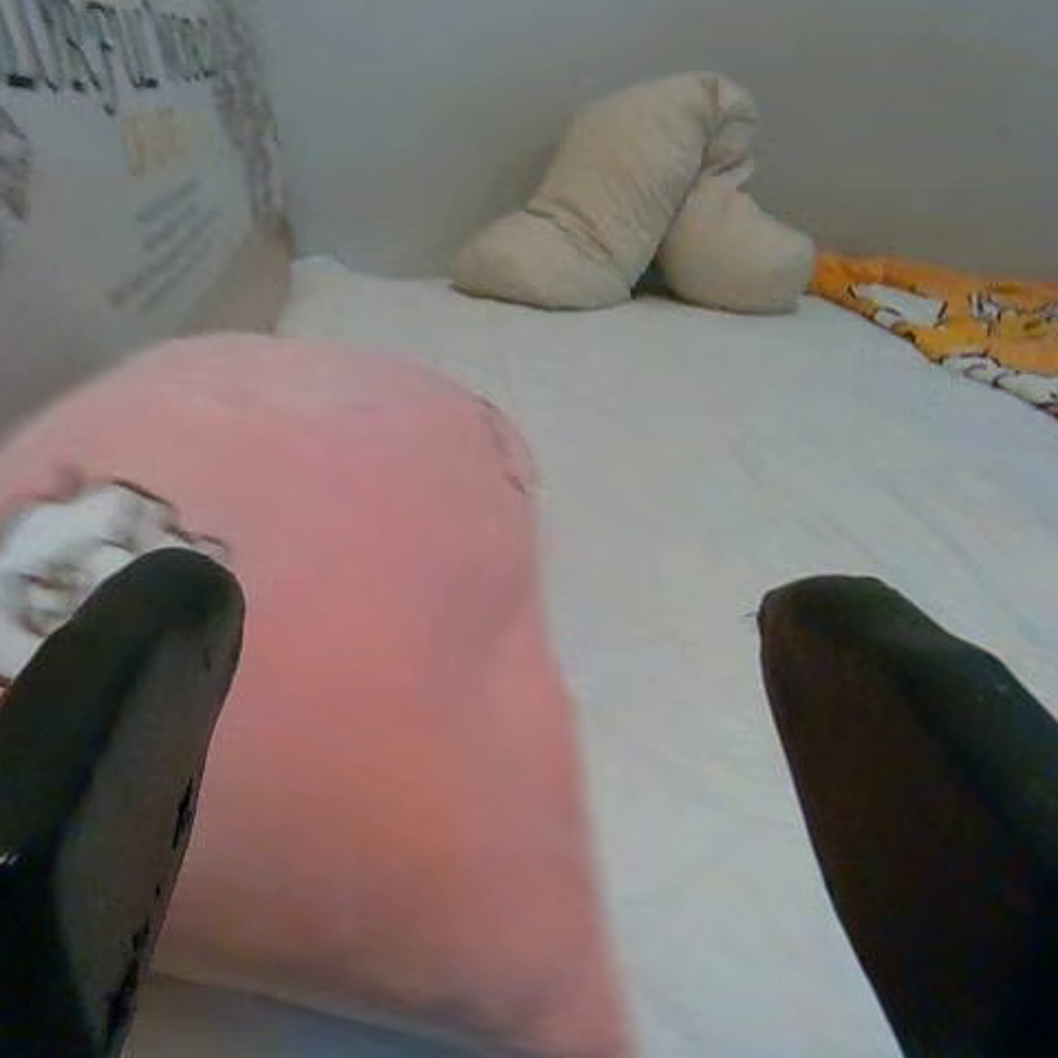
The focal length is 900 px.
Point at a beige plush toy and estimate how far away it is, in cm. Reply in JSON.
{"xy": [651, 166], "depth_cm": 108.8}
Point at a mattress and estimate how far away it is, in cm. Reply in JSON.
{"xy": [730, 457], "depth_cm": 72.0}
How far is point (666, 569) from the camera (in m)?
0.553
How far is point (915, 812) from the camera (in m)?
0.072
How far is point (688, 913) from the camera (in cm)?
32.6
